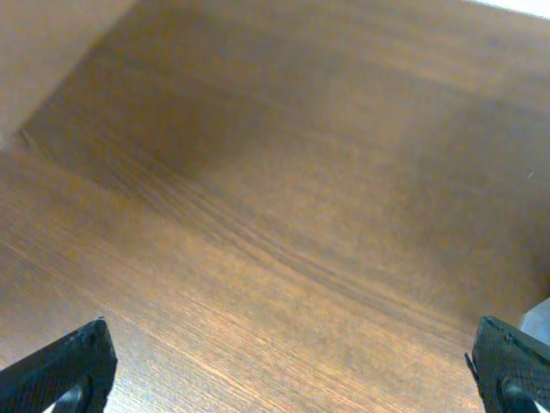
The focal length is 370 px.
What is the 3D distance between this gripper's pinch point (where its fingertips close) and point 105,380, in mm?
48

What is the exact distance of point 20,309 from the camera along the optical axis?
374 mm

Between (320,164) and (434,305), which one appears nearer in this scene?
(434,305)

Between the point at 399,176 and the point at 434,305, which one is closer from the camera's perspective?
the point at 434,305

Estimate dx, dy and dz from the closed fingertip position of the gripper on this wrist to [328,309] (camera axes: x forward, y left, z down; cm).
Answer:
(23.4, -4.3, 5.8)

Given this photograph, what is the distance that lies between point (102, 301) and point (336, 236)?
0.762ft

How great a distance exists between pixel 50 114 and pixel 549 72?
59.8 centimetres

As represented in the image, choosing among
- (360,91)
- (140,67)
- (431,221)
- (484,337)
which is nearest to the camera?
(484,337)

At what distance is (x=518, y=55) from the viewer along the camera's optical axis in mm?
417

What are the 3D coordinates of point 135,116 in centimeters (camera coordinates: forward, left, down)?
(45.9, 16.7, -10.9)

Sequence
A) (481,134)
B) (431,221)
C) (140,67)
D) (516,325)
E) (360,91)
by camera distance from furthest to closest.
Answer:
(140,67) > (360,91) > (481,134) > (431,221) > (516,325)

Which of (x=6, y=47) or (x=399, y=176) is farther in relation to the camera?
(x=6, y=47)

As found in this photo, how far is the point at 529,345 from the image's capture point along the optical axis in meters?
0.072

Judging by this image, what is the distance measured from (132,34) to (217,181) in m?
0.278

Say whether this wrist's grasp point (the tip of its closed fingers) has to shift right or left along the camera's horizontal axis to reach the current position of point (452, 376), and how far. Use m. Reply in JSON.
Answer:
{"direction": "right", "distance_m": 0.139}

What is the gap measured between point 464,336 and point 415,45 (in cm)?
34.0

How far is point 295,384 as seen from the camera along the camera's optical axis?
1.009ft

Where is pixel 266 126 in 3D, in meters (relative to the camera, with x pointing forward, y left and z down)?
(0.425, 0.009, -0.090)

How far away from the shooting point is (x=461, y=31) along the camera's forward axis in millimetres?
445

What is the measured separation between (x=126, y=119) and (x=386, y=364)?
392mm

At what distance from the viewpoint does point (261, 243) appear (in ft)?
1.198

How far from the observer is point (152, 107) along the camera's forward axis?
1.514 feet

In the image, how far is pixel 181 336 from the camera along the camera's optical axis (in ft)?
1.112

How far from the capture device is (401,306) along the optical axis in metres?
0.320

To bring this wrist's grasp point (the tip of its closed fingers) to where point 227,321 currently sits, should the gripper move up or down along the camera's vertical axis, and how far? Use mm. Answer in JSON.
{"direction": "down", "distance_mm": 70}

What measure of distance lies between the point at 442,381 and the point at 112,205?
360mm

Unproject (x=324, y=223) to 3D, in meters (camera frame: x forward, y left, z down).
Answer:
(0.365, -0.050, 0.016)
